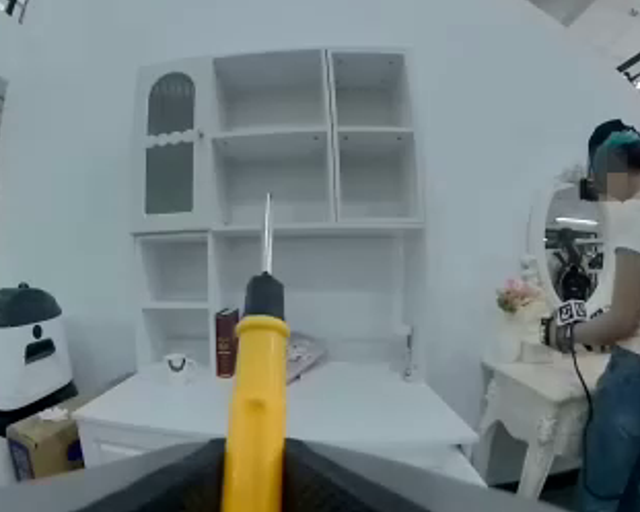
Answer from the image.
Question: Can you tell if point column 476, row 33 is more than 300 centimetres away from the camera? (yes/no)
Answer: no

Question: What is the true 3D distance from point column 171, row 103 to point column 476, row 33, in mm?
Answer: I'd say 1445 millimetres.

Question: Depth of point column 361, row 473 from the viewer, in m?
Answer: 0.076 metres from the camera.

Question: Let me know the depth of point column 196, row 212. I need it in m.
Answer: Depth: 0.969 metres.

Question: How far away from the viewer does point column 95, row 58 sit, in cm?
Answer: Around 123.7 centimetres.

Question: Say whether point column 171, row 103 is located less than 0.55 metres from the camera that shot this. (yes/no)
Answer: no

